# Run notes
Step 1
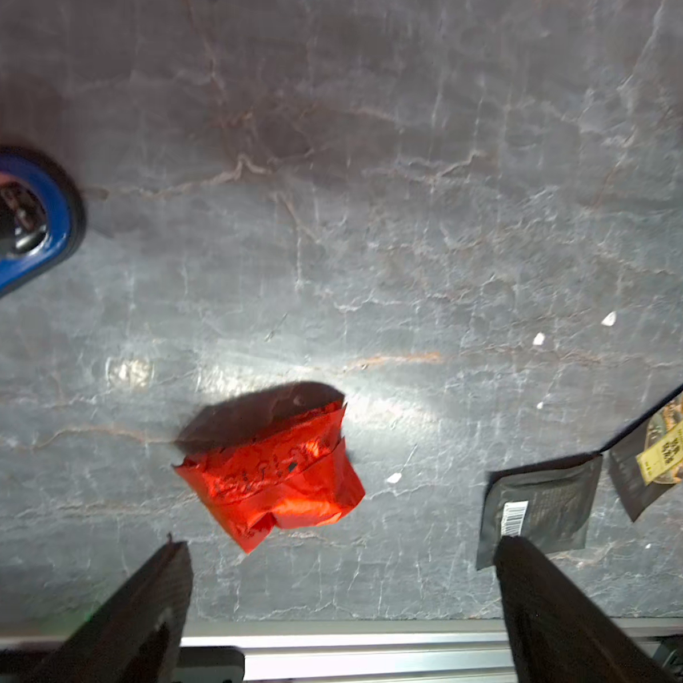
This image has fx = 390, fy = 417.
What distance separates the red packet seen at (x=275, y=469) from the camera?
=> 6.9 inches
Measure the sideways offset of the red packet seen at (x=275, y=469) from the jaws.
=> left: 1.2 inches
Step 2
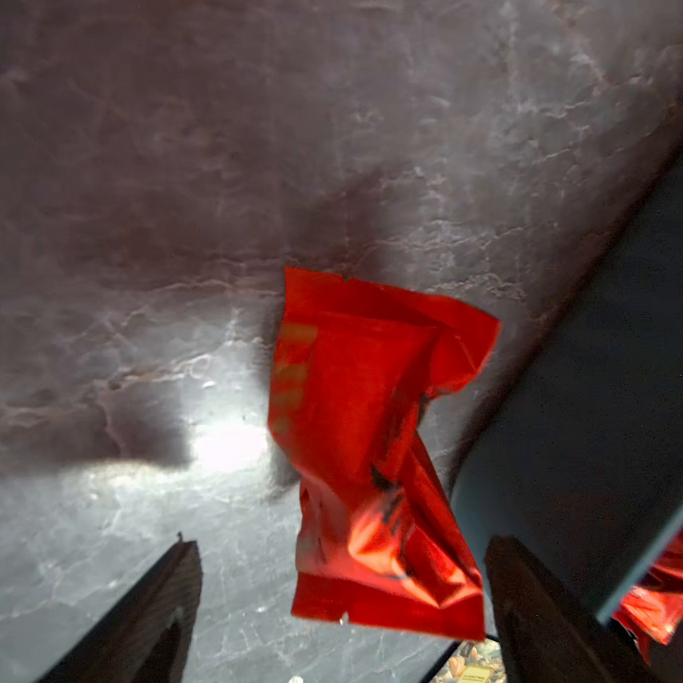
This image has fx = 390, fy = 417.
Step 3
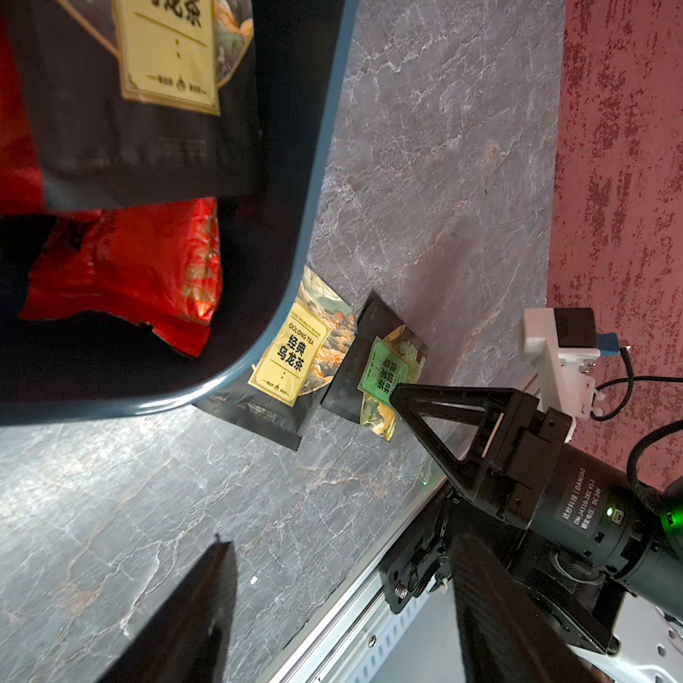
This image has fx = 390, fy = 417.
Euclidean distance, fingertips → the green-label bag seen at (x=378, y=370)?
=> 7.3 inches
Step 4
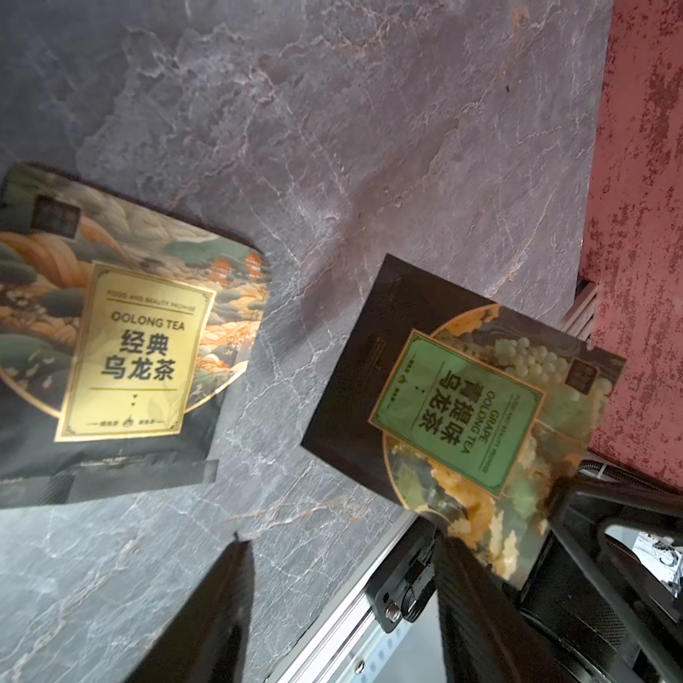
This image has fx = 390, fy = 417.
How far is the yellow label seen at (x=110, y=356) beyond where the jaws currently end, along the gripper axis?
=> 1.6 inches
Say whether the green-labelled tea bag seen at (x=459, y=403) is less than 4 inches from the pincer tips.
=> yep
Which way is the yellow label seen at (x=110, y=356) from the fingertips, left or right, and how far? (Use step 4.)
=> left: 2.8 inches
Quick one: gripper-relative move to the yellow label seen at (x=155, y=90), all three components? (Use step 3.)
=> left: 1.8 inches, up: 3.8 inches and forward: 1.8 inches
